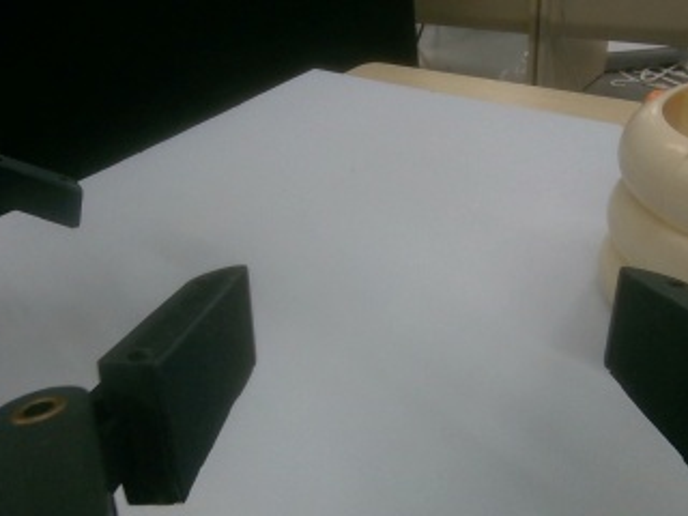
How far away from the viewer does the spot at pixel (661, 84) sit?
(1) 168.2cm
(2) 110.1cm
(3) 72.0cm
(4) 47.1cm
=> 1
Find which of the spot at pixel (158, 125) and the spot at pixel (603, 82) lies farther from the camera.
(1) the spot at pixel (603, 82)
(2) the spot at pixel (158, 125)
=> 1
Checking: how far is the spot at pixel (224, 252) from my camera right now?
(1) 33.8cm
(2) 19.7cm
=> 1
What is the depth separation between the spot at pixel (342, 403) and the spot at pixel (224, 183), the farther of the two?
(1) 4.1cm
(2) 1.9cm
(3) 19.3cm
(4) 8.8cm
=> 3
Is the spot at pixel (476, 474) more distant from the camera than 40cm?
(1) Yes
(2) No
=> 2
